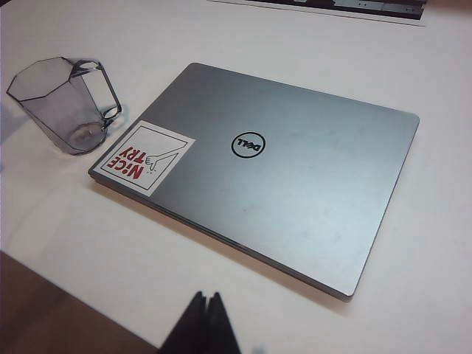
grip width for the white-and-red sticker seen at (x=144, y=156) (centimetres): 8.9
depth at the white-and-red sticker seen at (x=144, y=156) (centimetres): 40.6
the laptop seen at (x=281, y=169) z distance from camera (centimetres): 36.4
